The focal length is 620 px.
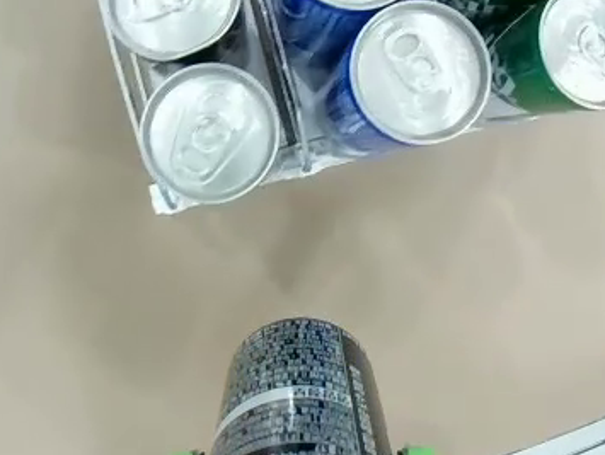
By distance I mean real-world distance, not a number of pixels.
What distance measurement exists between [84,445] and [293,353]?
261 mm

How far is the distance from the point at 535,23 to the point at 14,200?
298 millimetres

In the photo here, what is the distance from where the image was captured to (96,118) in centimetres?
34.3

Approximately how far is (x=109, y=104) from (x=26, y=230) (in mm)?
91

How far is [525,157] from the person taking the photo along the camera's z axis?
1.196 feet

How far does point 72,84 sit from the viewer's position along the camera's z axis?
340 millimetres

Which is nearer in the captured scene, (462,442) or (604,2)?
(604,2)

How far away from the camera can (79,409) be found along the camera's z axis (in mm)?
361

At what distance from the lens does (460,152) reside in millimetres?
361

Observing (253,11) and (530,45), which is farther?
(253,11)

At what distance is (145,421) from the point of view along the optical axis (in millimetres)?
365

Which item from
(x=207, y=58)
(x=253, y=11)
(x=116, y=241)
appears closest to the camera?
(x=207, y=58)

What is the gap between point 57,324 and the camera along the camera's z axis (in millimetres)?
354

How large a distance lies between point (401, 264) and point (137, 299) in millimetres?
160

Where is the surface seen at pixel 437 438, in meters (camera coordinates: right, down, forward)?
(0.089, 0.138, 0.381)

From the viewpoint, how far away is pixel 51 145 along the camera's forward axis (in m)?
0.343

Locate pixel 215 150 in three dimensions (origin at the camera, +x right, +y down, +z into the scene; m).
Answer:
(-0.032, -0.029, 0.226)

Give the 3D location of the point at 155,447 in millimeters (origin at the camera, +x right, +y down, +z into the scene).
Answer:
(-94, 139, 367)

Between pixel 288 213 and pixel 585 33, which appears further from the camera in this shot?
pixel 288 213

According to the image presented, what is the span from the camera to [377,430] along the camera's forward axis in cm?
14.7

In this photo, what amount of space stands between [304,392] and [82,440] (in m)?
0.276

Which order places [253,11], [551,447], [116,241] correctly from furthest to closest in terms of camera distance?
[551,447] > [116,241] > [253,11]

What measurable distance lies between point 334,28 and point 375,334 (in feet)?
0.663
